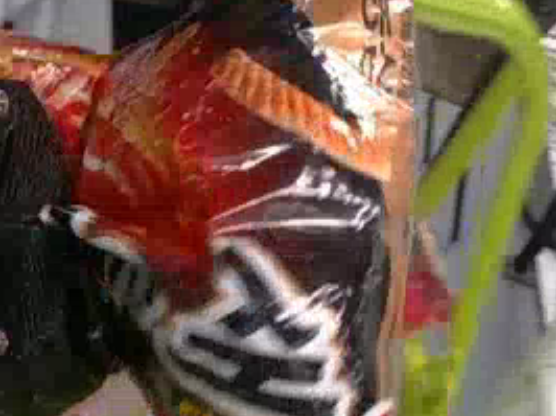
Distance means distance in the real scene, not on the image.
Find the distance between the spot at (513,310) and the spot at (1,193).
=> 197.9cm
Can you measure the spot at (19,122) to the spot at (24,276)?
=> 3.0cm
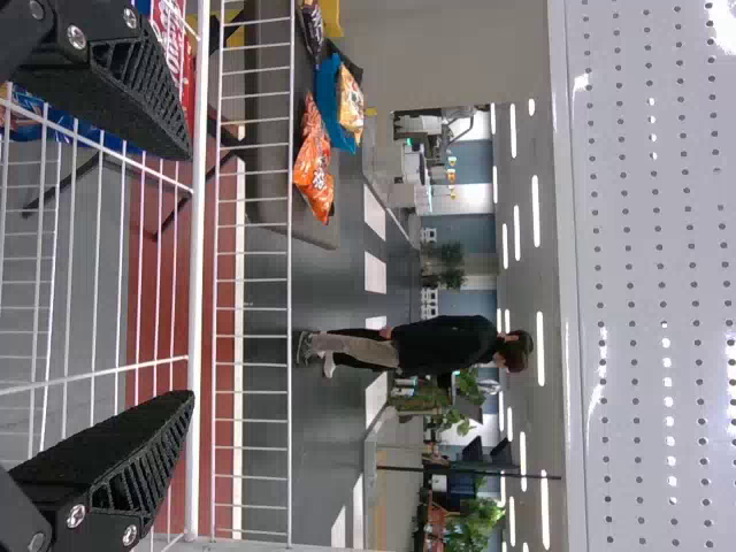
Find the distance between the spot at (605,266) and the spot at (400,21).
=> 154.2cm
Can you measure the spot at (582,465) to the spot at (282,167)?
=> 96.4cm
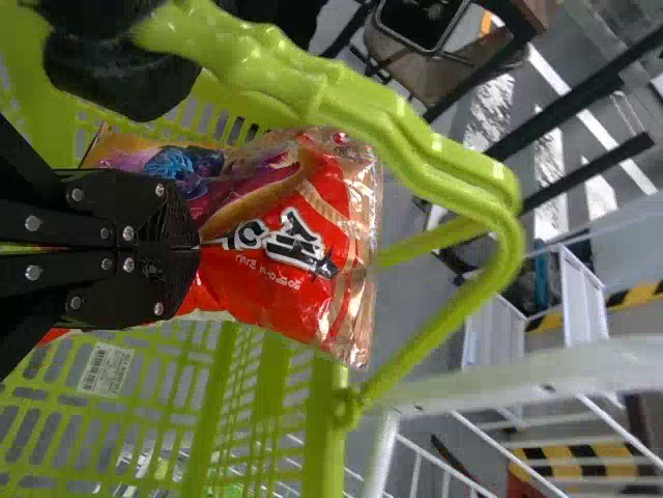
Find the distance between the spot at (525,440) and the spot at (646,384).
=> 170.7cm
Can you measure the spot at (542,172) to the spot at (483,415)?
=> 212.5cm
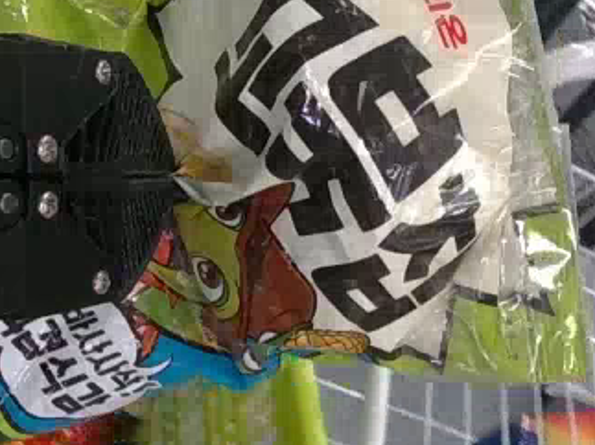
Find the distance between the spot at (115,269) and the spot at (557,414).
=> 36.7cm
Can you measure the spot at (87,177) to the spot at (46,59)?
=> 2.4cm
